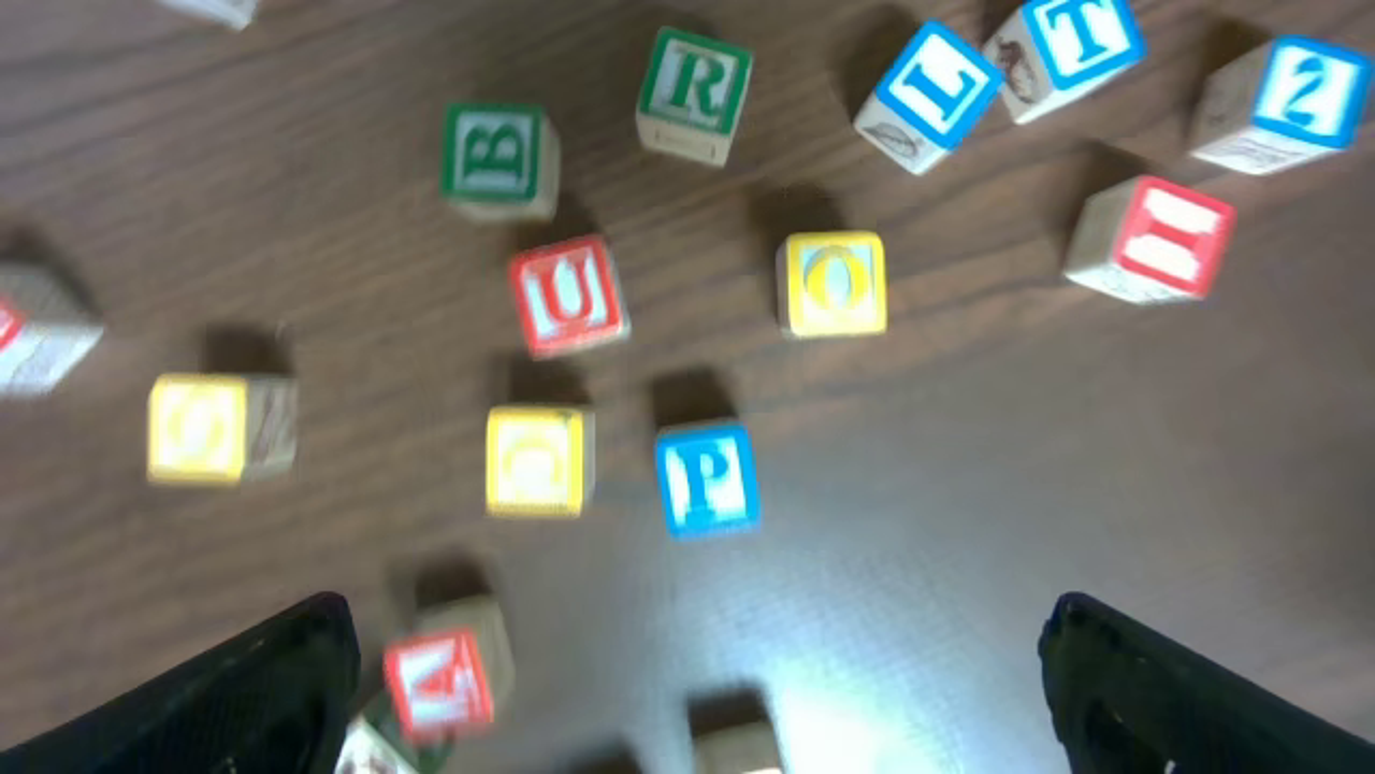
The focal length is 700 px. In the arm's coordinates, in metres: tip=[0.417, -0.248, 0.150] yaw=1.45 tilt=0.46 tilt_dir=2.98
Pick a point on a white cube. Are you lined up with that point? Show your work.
White cube: pixel (1277, 117)
Where the gripper would land: (681, 497)
Error right in the picture ≈ 0.183 m
Error up in the picture ≈ 0.120 m
Picture right, in the arm's axes = (cos(yaw), sin(yaw)) = (cos(1.45), sin(1.45)) = (0.121, 0.993)
Picture up, in the arm's axes = (-sin(yaw), cos(yaw)) = (-0.993, 0.121)
Move = error right × picture right + error up × picture up = 0.183 × (0.121, 0.993) + 0.120 × (-0.993, 0.121) = (-0.097, 0.196) m
Target = tip + move = (0.417, -0.248) + (-0.097, 0.196) = (0.320, -0.052) m
Distance to move = √((-0.097)² + 0.196²) = 0.219 m
Lined up (within 0.02 m)? 0.219 ≥ 0.02, so no
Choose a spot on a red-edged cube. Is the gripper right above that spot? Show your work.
Red-edged cube: pixel (566, 287)
Where the gripper would land: (681, 497)
Error right in the picture ≈ -0.035 m
Error up in the picture ≈ 0.064 m
Picture right, in the arm's axes = (cos(yaw), sin(yaw)) = (cos(1.45), sin(1.45)) = (0.121, 0.993)
Picture up, in the arm's axes = (-sin(yaw), cos(yaw)) = (-0.993, 0.121)
Move = error right × picture right + error up × picture up = -0.035 × (0.121, 0.993) + 0.064 × (-0.993, 0.121) = (-0.068, -0.027) m
Target = tip + move = (0.417, -0.248) + (-0.068, -0.027) = (0.349, -0.275) m
Distance to move = √((-0.068)² + (-0.027)²) = 0.073 m
Lined up (within 0.02 m)? 0.073 ≥ 0.02, so no
